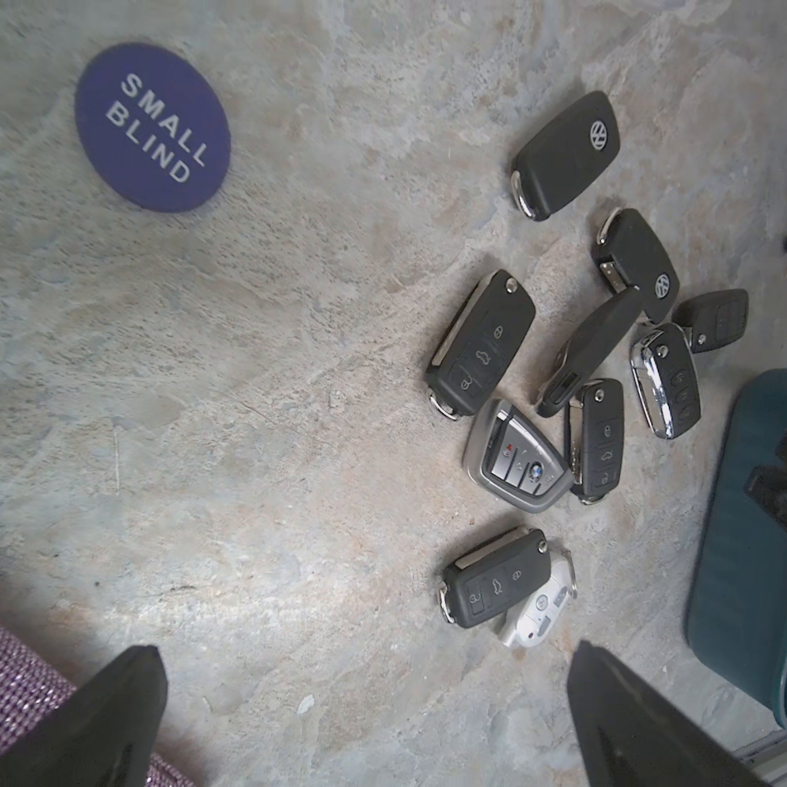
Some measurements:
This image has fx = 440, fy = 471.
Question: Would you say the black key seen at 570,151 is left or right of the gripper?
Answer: Right.

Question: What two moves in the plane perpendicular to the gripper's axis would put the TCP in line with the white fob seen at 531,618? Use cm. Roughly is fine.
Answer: 9 cm right and 12 cm down.

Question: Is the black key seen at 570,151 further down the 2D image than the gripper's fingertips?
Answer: No.

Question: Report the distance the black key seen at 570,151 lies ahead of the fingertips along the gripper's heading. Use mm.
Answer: Around 174 mm.

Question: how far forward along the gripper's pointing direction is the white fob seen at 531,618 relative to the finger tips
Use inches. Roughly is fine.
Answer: Around 4 in.

